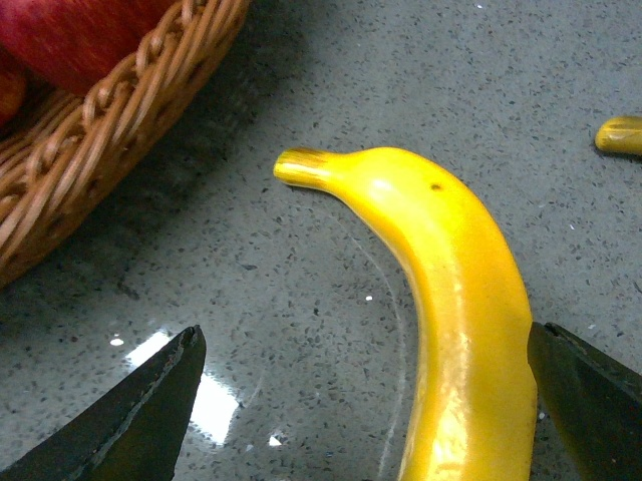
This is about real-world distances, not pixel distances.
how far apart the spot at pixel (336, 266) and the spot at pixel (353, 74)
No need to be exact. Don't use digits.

ten centimetres

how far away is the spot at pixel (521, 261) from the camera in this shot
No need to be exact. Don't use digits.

seventeen centimetres

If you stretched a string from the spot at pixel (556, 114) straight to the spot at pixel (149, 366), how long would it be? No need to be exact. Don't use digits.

twenty-one centimetres

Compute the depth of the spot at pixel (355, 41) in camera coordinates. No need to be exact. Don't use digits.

twenty-one centimetres

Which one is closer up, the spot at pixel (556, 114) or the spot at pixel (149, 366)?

the spot at pixel (149, 366)

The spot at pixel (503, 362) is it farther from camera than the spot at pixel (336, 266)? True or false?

false

